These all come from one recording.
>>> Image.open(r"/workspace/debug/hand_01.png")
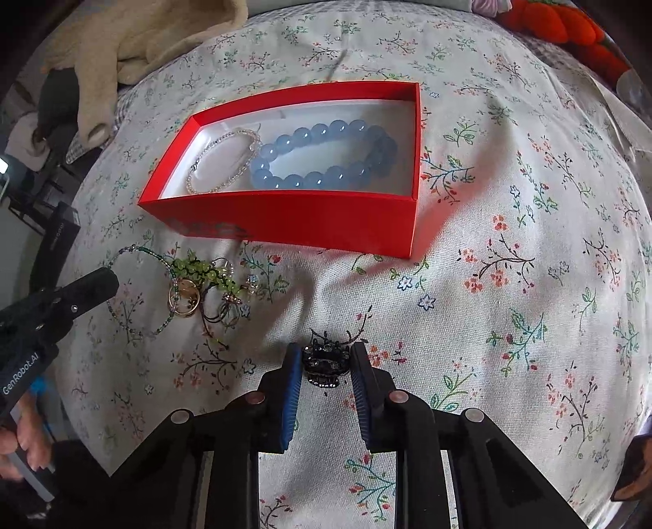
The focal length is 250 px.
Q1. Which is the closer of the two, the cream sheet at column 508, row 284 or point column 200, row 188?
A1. cream sheet at column 508, row 284

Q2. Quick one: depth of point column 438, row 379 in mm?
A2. 116

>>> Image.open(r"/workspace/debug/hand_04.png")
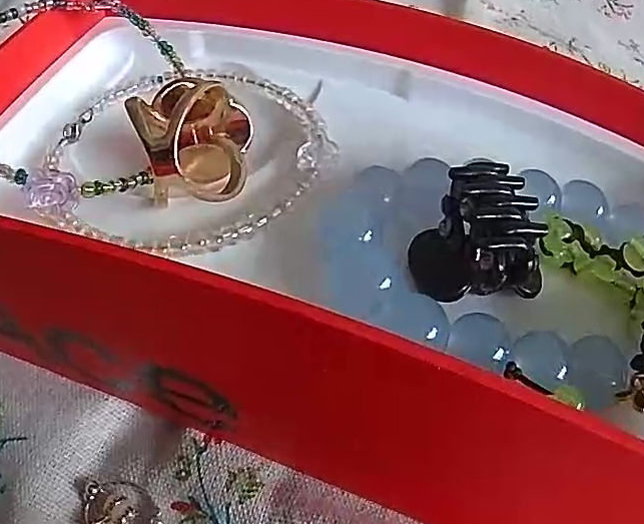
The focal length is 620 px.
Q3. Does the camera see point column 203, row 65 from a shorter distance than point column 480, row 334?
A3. no

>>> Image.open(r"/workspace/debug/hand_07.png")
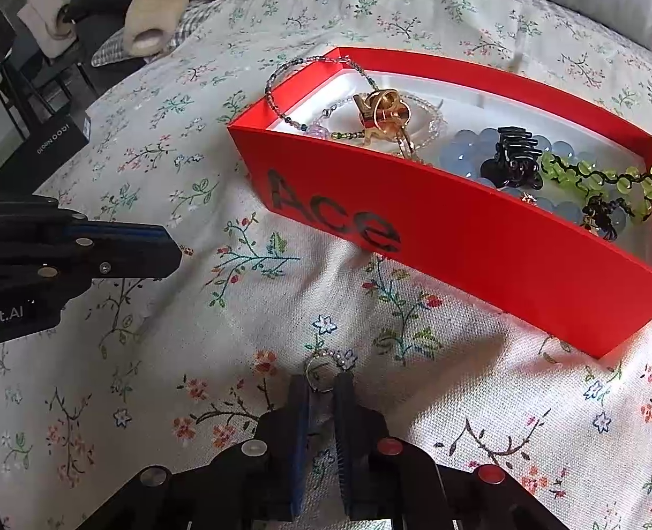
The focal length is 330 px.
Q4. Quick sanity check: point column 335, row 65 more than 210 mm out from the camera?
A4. no

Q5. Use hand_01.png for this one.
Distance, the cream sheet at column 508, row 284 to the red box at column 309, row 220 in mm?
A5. 120

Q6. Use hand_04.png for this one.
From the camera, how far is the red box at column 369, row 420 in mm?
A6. 93

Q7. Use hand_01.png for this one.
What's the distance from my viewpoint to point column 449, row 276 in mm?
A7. 131

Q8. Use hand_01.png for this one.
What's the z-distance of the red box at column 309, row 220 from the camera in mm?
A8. 115

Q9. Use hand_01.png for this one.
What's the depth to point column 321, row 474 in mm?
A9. 106

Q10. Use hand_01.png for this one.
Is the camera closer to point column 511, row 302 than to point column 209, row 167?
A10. yes

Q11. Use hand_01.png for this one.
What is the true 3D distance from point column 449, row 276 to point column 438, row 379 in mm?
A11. 58

